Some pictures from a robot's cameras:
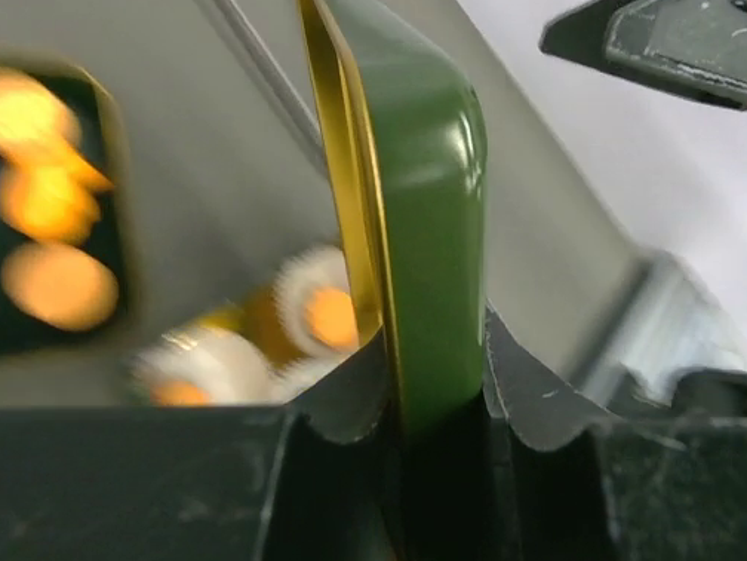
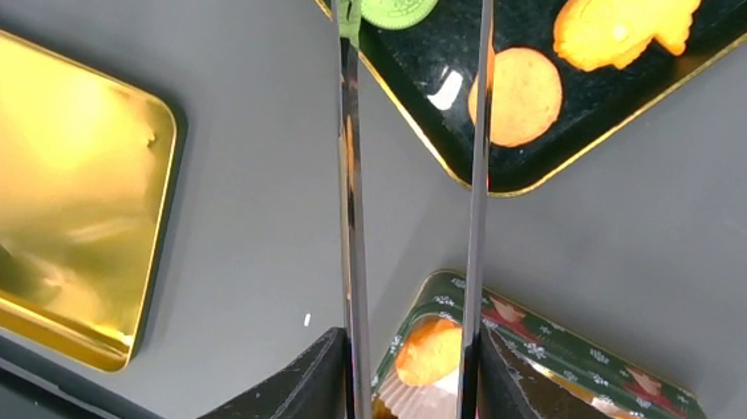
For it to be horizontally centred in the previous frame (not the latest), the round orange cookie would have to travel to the right.
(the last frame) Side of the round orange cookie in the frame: right.
